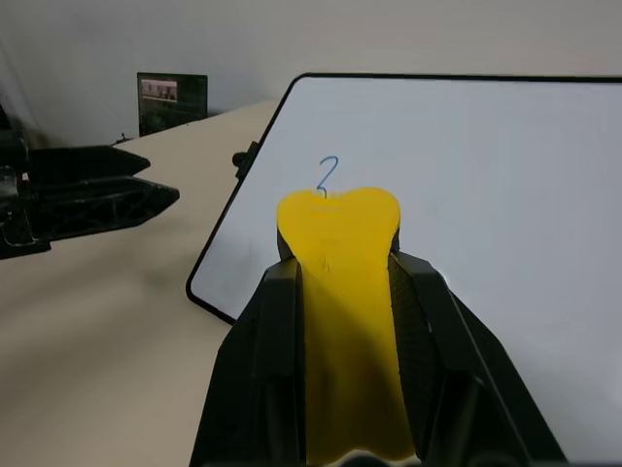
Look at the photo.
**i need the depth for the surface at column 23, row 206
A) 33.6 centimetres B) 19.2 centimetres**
B) 19.2 centimetres

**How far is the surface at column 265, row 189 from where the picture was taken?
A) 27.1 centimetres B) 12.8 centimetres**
A) 27.1 centimetres

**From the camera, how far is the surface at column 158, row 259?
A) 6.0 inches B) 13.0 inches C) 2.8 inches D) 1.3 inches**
B) 13.0 inches

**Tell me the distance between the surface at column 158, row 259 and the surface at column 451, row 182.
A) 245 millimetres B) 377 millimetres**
A) 245 millimetres

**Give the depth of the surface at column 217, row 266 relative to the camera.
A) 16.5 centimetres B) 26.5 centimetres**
B) 26.5 centimetres

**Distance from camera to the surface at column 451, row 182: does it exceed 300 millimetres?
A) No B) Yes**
A) No

